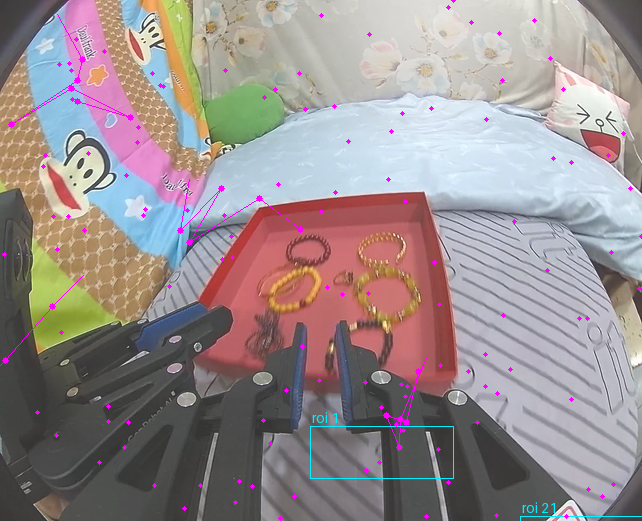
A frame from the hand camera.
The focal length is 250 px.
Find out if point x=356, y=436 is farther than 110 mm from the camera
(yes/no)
yes
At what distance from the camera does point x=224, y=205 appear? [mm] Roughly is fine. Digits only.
424
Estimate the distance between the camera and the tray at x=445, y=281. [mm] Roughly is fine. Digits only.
187
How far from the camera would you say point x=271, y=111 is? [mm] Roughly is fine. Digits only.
860
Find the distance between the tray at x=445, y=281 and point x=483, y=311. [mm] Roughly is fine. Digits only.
65
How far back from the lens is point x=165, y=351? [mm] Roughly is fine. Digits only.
87
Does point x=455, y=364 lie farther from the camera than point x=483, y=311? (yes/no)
no
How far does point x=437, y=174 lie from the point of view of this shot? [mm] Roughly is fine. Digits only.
343
